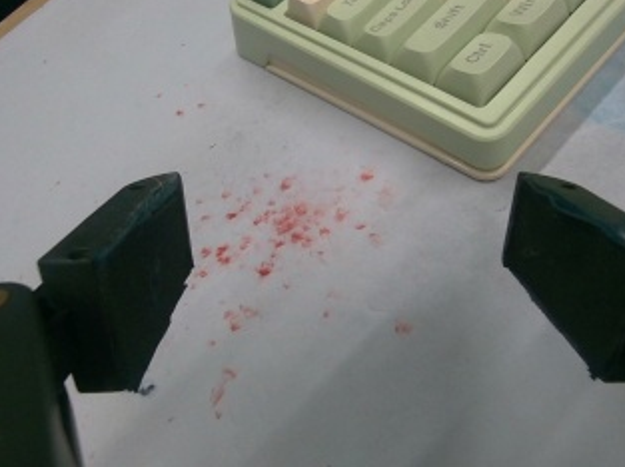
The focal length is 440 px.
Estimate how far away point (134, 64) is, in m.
0.252
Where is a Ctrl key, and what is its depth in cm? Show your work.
Pixel: (482, 66)
Edges: (455, 95), (510, 40)
Size in the image = √((510 - 455)² + (95 - 40)²) = 78 px
Physical size ≈ 2.2 cm
Depth = focal length × physical size / size in the image = 440 × 2.2 / 78 = 12.4 cm
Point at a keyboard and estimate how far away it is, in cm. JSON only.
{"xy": [454, 62], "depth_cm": 13.4}
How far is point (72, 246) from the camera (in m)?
0.072
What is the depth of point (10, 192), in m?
0.226
